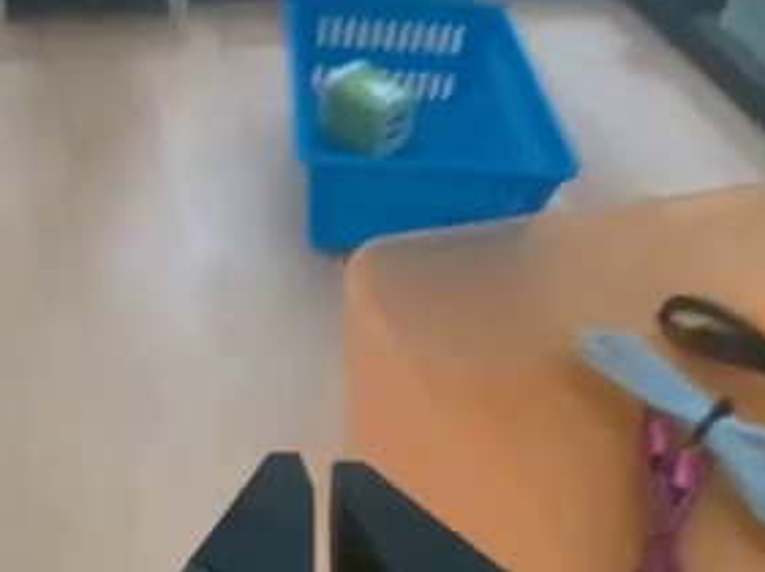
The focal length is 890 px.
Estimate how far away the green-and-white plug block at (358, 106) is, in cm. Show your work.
Real size ≈ 4.9 cm
Endpoints: (323, 85), (410, 137)
Apparent size = √((410 − 323)² + (137 − 85)²) = 101 px
Depth = focal length × real size / apparent size = 890 × 4.9 / 101 = 43.2 cm
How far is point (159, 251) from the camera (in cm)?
38.4
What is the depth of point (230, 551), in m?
0.078
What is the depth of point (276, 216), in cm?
40.8
